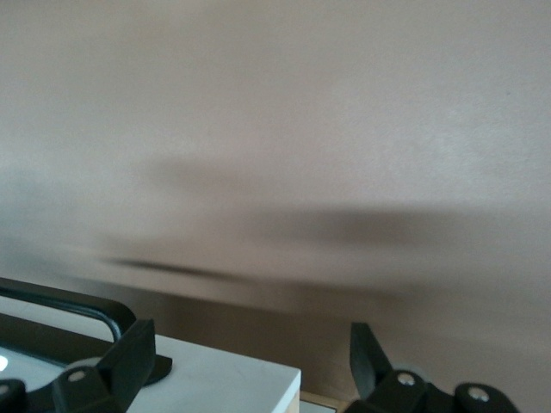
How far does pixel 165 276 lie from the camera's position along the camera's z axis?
0.357 m

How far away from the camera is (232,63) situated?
0.311m

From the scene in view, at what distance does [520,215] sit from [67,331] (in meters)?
0.313

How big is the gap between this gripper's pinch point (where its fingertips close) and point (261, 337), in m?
0.166

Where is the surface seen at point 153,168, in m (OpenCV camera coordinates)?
(-0.132, -0.042, 0.355)

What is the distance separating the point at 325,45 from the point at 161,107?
0.178 m

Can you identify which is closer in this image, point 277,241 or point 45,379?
point 45,379

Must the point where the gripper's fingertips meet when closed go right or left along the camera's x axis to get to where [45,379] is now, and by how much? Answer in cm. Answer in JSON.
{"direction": "left", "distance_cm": 11.7}

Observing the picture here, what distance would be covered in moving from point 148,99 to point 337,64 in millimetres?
201

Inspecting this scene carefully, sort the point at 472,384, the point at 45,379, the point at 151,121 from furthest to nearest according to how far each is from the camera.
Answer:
the point at 151,121, the point at 45,379, the point at 472,384

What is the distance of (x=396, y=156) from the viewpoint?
0.261 meters

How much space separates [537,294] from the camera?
0.757 ft

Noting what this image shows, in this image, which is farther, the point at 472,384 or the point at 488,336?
the point at 488,336

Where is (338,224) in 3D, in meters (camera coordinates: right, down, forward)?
(0.052, 0.014, 0.282)

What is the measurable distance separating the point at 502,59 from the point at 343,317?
0.228m

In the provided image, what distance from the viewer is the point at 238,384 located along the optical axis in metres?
0.166

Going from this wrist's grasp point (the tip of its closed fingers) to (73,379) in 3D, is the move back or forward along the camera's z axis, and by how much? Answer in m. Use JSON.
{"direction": "back", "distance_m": 0.061}

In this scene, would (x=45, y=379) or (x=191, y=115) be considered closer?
(x=45, y=379)

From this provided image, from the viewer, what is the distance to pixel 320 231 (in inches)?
11.35

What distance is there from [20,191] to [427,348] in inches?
20.41

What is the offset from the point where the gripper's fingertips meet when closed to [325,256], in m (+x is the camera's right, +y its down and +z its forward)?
(0.052, -0.018, 0.124)

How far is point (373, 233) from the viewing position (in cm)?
27.1

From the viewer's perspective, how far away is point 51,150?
0.416 meters

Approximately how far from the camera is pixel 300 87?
0.287 meters

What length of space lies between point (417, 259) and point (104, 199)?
339 mm

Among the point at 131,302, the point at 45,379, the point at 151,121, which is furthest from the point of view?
the point at 131,302

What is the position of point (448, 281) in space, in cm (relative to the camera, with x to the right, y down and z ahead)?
(13.0, 5.6, 25.2)
